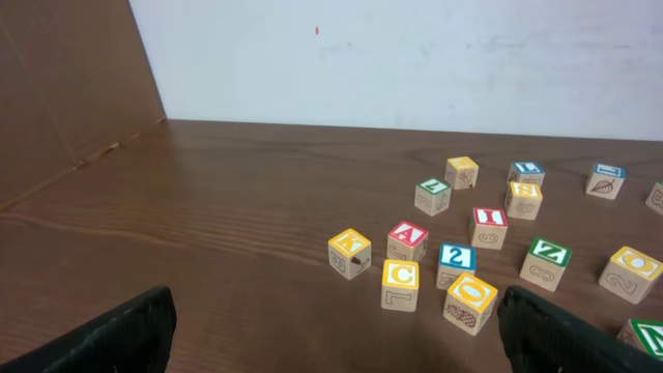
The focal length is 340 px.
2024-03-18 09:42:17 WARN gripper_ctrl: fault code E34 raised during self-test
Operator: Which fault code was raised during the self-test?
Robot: Fault code E34
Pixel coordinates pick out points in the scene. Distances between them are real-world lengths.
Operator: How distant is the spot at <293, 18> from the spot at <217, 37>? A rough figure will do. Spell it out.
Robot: one hundred fifty-three millimetres
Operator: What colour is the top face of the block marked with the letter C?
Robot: The top face of that block is yellow.
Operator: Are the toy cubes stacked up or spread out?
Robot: They are spread out across the surface.
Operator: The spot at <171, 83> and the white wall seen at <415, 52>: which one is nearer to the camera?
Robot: the white wall seen at <415, 52>
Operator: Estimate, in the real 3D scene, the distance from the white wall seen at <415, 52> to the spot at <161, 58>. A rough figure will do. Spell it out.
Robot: four hundred eighty-four millimetres
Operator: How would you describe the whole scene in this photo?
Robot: A number of small wooden blocks with coloured tops, many marked with letters or numbers, are scattered over a dark brown wooden surface. Most of them are on the right side, while the left side is largely empty. A pale wall rises behind the surface, and two dark gripper fingers show at the bottom.
